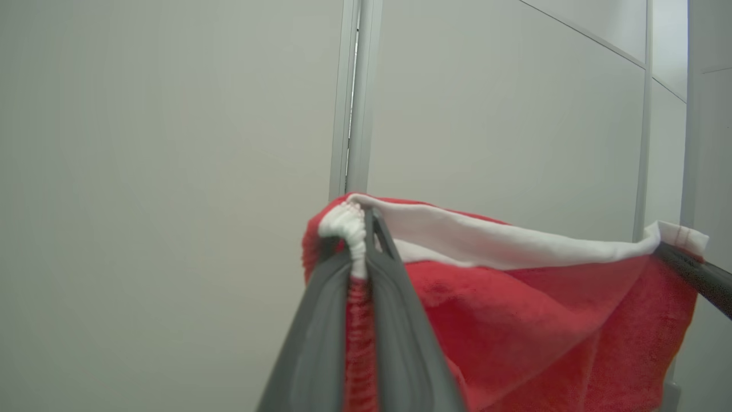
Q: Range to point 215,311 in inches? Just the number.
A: 16.3
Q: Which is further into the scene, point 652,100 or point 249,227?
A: point 652,100
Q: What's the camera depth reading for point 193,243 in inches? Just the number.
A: 15.8
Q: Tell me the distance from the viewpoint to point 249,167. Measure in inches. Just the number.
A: 17.1
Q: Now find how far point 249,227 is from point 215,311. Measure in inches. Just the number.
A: 5.2
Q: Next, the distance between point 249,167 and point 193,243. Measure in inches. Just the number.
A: 5.4
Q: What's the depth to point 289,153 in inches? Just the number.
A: 18.2
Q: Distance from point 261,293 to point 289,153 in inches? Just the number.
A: 9.0
